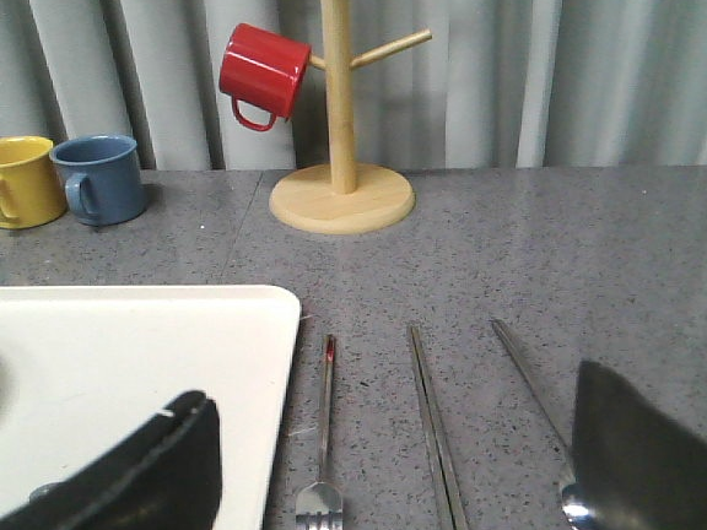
Query: From the camera's view, does the slim metal utensil handle near (328, 355) add to the count of things on the gripper's right side?
a. no
b. yes
Result: a
Query: Calling sorted(objects, key=lambda o: o.y) on pixel coordinates with y pointing down, which is last, the slim metal utensil handle near (328, 355) or the fork near (320, 502)?
a. the fork
b. the slim metal utensil handle
Result: a
